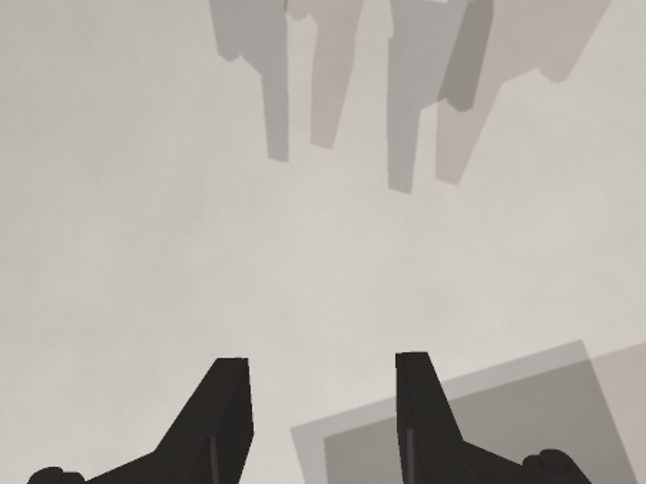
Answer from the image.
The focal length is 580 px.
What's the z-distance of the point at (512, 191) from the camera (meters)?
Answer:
0.188 meters
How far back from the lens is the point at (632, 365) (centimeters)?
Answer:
17.3 centimeters
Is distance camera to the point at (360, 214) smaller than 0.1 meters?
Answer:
no
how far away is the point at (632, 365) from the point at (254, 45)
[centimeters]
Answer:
17.5 centimeters
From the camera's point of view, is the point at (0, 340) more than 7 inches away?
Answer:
yes
